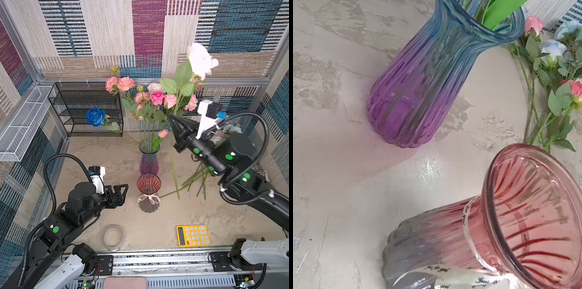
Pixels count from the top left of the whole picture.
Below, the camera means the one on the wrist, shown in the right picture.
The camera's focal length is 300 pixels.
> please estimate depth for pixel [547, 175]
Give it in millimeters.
232 mm
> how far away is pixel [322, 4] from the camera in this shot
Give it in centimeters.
47.7 cm
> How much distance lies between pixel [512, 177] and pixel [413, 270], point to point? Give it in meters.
0.121 m
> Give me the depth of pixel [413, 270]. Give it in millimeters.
267 mm
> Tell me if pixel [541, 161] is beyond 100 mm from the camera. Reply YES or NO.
YES
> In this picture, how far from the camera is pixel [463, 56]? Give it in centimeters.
30.6 cm
